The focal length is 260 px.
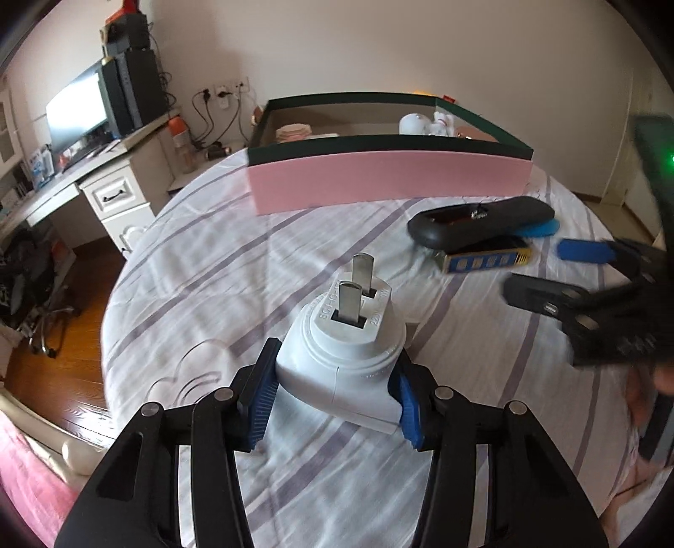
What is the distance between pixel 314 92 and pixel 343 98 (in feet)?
3.00

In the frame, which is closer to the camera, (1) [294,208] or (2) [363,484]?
(2) [363,484]

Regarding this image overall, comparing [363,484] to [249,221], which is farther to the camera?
[249,221]

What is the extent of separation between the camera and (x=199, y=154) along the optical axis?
102.8 centimetres

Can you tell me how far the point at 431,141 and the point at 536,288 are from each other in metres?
0.14

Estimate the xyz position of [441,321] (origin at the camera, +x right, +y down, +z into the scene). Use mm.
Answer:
(60, 24, 131)

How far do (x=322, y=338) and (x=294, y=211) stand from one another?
5.70 inches

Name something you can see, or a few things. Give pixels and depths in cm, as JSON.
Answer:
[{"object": "white plug adapter", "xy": [341, 358], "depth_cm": 8.3}, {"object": "pink box", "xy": [388, 181], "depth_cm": 20.0}, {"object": "striped bedspread", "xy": [236, 270], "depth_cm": 16.3}]

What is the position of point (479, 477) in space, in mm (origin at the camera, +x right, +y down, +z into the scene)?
(66, 89, 75)

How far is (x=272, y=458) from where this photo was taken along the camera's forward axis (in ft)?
0.29

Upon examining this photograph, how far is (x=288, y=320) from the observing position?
0.14m

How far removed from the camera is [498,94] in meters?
1.00

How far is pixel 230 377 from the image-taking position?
0.375 ft

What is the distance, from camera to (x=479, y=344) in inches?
4.69

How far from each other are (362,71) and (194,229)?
122.4cm

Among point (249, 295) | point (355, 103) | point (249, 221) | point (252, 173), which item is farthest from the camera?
point (355, 103)

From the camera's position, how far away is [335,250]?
171 mm

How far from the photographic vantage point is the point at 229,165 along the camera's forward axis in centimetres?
27.9
